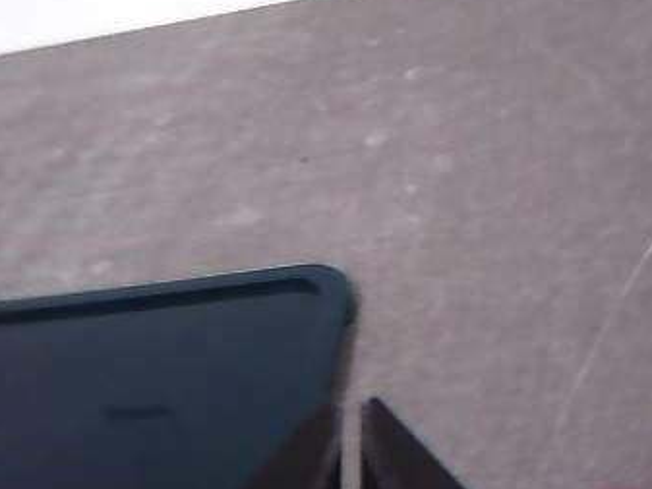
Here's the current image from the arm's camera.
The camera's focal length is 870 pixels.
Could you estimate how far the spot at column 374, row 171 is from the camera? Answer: 44.9 cm
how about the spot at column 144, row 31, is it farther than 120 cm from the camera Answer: no
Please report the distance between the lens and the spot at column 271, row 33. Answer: 66.4 cm
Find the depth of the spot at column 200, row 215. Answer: 45.1 cm
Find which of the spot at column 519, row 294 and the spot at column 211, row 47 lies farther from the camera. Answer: the spot at column 211, row 47
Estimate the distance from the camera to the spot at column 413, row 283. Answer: 36.1 cm
